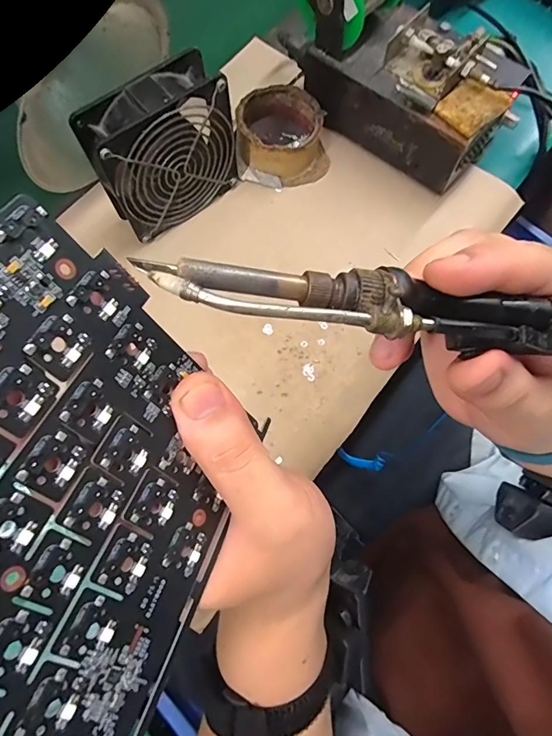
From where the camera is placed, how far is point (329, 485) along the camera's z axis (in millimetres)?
531

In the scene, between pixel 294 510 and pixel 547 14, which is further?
pixel 547 14

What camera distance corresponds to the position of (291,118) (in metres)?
0.454

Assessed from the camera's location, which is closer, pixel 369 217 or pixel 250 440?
pixel 250 440

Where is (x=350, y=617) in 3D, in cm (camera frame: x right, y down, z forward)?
(4.4, 14.6, 25.4)

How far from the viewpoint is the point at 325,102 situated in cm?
43.9

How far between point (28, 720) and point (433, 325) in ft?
0.521

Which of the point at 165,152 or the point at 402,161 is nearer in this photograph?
the point at 165,152

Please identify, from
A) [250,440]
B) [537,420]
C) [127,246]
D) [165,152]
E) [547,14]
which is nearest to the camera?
[250,440]

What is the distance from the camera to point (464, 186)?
437 mm

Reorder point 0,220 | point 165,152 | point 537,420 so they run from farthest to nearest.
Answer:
point 165,152 > point 537,420 > point 0,220

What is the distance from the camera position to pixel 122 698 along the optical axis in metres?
0.131

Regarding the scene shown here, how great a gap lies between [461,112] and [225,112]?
0.203 m

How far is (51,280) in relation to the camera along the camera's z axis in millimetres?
125

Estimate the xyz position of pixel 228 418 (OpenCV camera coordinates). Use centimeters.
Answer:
(-1.7, 1.8, 15.4)

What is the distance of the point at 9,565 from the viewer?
0.369 ft

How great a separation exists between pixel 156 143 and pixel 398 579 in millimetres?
395

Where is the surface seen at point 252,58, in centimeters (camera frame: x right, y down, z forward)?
(-2.7, -35.7, 50.1)

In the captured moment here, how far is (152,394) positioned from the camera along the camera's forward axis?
150mm

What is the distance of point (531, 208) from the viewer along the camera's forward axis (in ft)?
3.387

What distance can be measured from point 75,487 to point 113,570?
0.029 meters

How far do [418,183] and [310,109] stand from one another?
13.3 cm
